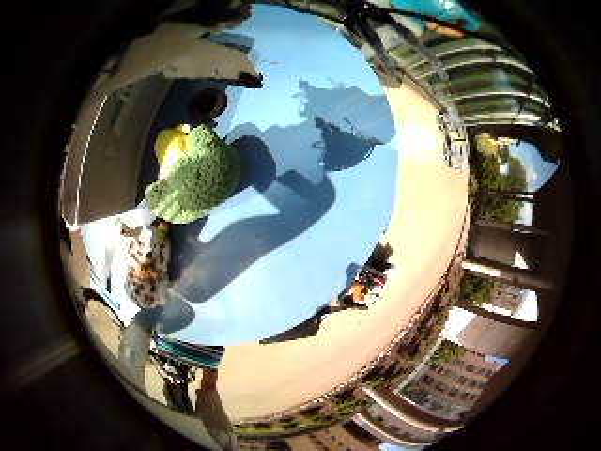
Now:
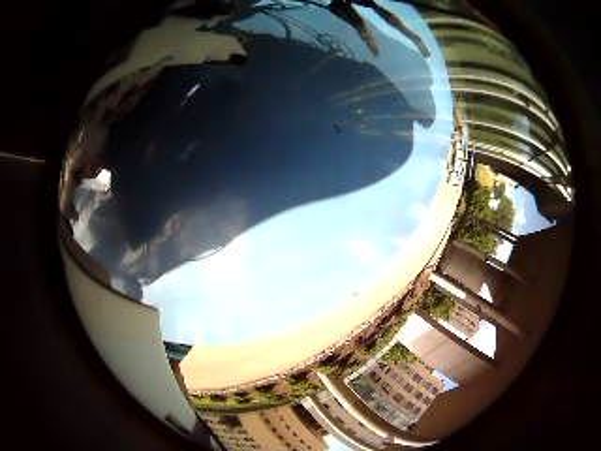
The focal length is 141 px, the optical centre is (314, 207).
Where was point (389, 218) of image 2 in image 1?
[325, 256]
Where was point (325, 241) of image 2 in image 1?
[276, 279]
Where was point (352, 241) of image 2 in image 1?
[295, 276]
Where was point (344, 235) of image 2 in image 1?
[287, 275]
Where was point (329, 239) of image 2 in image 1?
[278, 278]
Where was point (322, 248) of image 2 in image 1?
[275, 283]
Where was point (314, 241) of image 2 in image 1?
[269, 280]
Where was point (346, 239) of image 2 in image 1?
[290, 276]
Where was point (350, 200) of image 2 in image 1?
[282, 258]
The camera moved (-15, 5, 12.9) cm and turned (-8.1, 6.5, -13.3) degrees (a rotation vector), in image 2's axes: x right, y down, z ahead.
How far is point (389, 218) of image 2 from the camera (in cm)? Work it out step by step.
Match in image 1: (325, 256)
Lens distortion: too large to triangulate
Depth ≈ 20.5 cm
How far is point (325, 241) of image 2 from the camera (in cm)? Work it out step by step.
Match in image 1: (276, 279)
Lens distortion: too large to triangulate
Depth ≈ 14.7 cm
